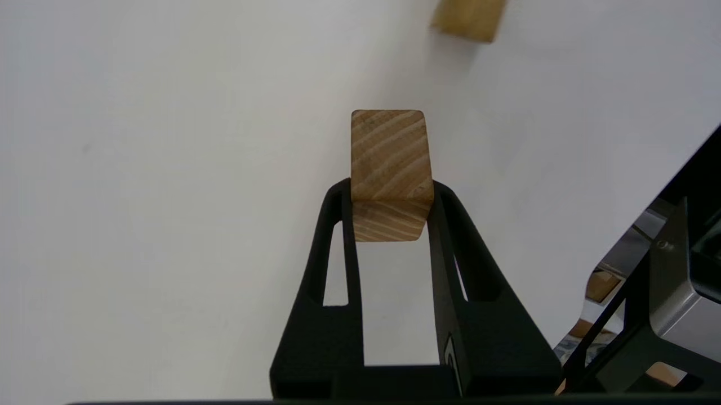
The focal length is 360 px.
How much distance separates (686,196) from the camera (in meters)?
0.335

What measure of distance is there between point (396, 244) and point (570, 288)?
0.520ft

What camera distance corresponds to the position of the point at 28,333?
0.363m

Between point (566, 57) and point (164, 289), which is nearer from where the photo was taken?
point (566, 57)

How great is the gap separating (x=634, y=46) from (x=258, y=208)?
290 millimetres

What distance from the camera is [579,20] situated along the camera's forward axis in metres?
0.231

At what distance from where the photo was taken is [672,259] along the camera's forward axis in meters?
0.327

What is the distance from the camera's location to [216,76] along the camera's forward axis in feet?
0.835

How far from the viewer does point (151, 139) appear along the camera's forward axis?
275mm

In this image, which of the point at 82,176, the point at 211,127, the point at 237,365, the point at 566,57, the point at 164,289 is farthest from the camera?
the point at 237,365

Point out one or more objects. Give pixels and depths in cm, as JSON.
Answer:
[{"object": "small wedge-like block", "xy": [390, 175], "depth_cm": 11.9}]

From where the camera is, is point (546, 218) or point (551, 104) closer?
point (551, 104)

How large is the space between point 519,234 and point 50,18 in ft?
1.224

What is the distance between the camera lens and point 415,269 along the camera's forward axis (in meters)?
0.314

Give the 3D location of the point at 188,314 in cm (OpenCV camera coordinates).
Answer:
(-16.8, 10.3, 34.5)

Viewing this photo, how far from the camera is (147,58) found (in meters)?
0.251

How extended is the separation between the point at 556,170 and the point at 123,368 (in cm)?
45.6

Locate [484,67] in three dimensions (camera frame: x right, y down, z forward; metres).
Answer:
(0.081, -0.095, 0.245)
